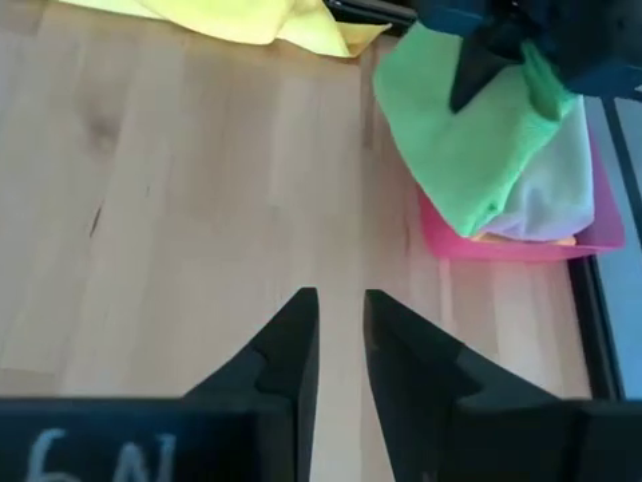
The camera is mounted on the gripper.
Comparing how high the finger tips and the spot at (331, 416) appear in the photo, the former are higher.
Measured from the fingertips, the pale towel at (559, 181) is 399 mm away.
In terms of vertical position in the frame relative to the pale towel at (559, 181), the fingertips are further down.
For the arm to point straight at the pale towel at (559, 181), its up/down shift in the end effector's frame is 38 mm down.
